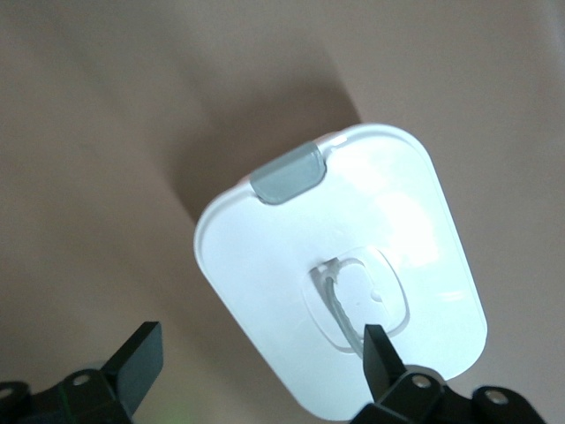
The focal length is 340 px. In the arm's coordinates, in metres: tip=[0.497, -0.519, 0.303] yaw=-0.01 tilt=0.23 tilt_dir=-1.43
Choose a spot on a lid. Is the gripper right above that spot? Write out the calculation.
Lid: pixel (336, 240)
Spot straight below the gripper: (267, 230)
Error right in the image ≈ 0.064 m
Error up in the image ≈ -0.011 m
Image right, in the arm's axes = (cos(yaw), sin(yaw)) = (cos(-0.01), sin(-0.01)) = (1.000, -0.010)
Image up, in the arm's axes = (-sin(yaw), cos(yaw)) = (0.010, 1.000)
Move = error right * image right + error up * image up = 0.064 * (1.000, -0.010) + (-0.011) * (0.010, 1.000) = (0.064, -0.012) m
Goal = tip + move = (0.497, -0.519) + (0.064, -0.012) = (0.561, -0.531) m
Distance to move = sqrt(0.064^2 + (-0.012)^2) = 0.065 m
Lined up (within 0.02 m)? 0.065 >= 0.02, so no
